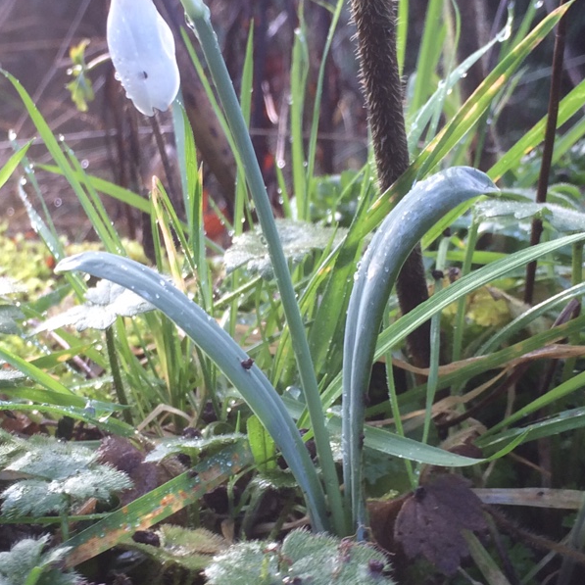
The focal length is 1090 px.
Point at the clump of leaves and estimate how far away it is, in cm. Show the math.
Location: (59, 478)
Edge pixels: (1, 493), (124, 473)
Span in pixels = sqrt((124 - 1)**2 + (493 - 473)**2) = 125 px
Real span ~ 2.3 cm
Distance from the camera = focal length * real span / span in pixels = 1090 * 2.3 / 125 = 20.1 cm
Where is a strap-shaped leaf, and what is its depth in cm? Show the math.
Location: (377, 297)
Edge pixels: (351, 509), (436, 173)
Span in pixels = sqrt((436 - 351)**2 + (509 - 173)**2) = 347 px
Real span ~ 6.3 cm
Distance from the camera = focal length * real span / span in pixels = 1090 * 6.3 / 347 = 19.8 cm
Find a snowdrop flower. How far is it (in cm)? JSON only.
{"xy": [140, 36], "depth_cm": 19.8}
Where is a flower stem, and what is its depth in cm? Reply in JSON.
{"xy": [241, 140], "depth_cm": 19.4}
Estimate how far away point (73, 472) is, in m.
0.20
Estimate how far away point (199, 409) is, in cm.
25.0
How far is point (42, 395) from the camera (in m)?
0.24
